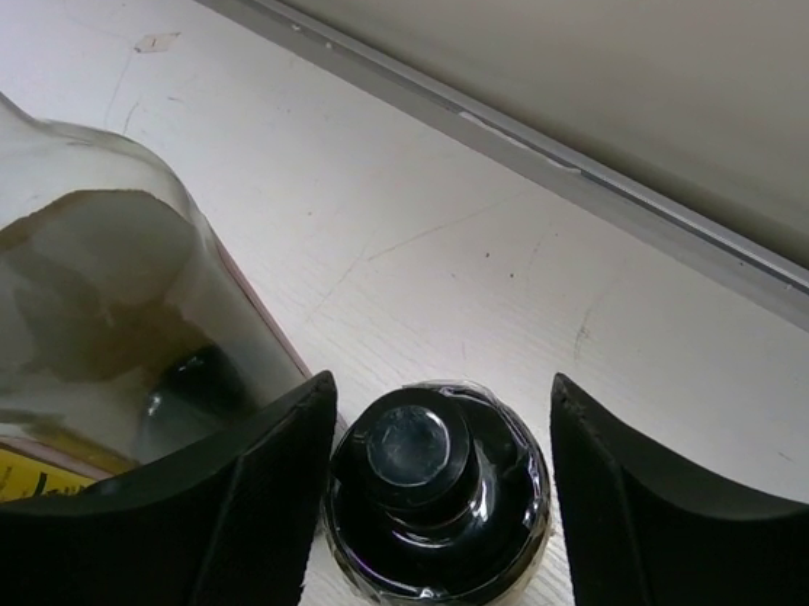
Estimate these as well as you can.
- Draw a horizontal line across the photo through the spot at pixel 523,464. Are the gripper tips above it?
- Yes.
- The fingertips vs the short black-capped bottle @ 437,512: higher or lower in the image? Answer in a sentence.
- The fingertips are higher in the image.
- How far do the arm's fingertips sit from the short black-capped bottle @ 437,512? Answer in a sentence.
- Right now, the short black-capped bottle @ 437,512 is 1.4 in from the gripper tips.
